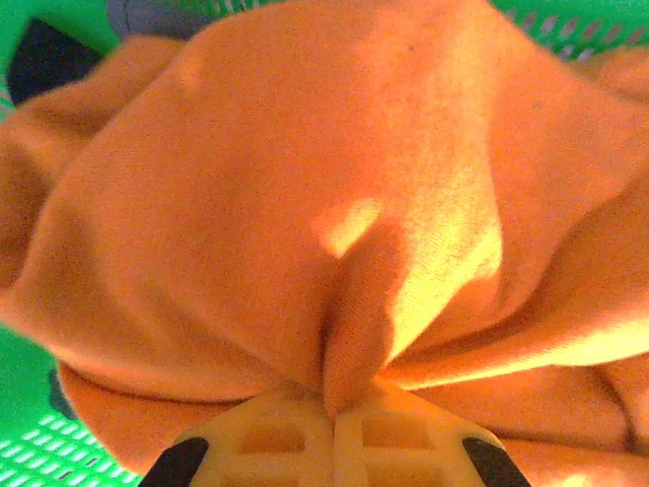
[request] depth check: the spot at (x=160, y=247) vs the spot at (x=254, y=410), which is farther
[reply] spot at (x=160, y=247)
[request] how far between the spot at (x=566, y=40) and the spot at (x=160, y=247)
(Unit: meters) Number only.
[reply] 0.168
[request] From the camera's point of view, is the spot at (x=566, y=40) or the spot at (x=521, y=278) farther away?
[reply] spot at (x=566, y=40)
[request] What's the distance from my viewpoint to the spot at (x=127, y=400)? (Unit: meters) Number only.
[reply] 0.116
